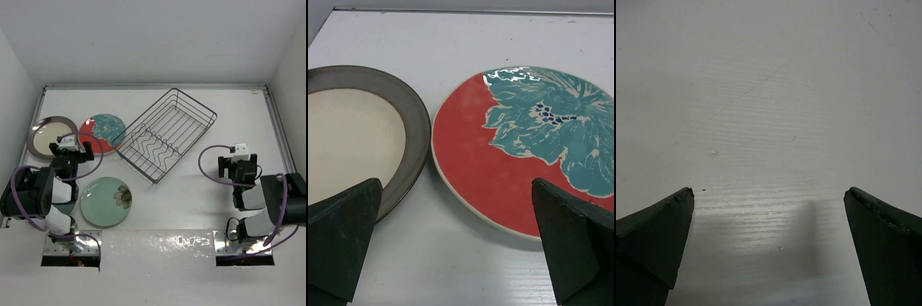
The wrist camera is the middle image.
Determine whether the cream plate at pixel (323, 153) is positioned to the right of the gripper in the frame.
nope

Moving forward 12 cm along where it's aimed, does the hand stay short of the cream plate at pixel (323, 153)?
nope

